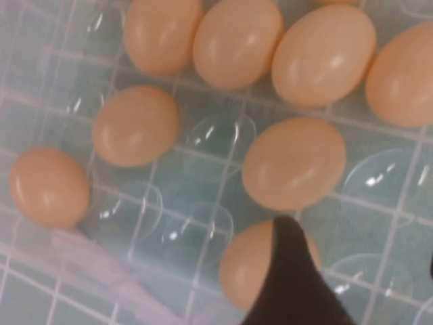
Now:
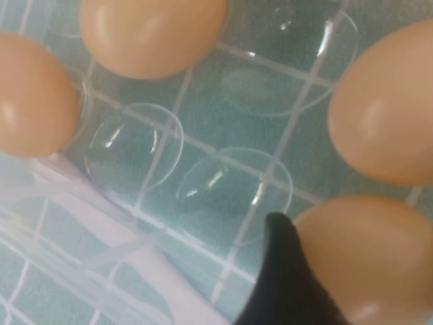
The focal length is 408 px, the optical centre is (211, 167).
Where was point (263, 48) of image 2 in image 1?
[200, 145]
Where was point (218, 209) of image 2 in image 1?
[184, 249]
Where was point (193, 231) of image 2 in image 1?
[169, 266]
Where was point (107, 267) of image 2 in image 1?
[111, 302]
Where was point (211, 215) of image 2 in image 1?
[180, 253]
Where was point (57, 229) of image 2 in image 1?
[72, 279]
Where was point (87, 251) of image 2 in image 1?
[96, 292]
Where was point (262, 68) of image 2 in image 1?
[201, 156]
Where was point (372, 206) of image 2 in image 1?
[262, 231]
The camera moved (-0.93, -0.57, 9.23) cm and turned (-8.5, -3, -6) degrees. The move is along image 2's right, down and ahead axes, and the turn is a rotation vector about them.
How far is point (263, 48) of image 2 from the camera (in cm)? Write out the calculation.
Same point in image 1: (200, 145)
Lens distortion: small
Corrected for the turn = (200, 145) rotated by (8.5, 3, 6) degrees = (227, 84)
Shift in x = 227 − 263 = -36 px
Pixels from centre = 227 − 211 = 16 px
Depth = (focal length × move right − pixels from centre × move ahead) ÷ shift = (408 × (-0.93) − 16 × 9.23) ÷ (-36) = (-379.44 − 147.68) ÷ (-36) = -527.12 ÷ (-36) = 14.6 cm
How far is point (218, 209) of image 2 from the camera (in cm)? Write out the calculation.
Same point in image 1: (184, 249)
Lens distortion: small
Corrected for the turn = (184, 249) rotated by (8.5, 3, 6) degrees = (201, 185)
Shift in y = 185 − 209 = -24 px
Pixels from centre = 185 − 167 = 18 px
Depth = (focal length × move down − pixels from centre × move ahead) ÷ shift = (408 × (-0.57) − 18 × 9.23) ÷ (-24) = (-232.56 − 166.14) ÷ (-24) = -398.7 ÷ (-24) = 16.6 cm
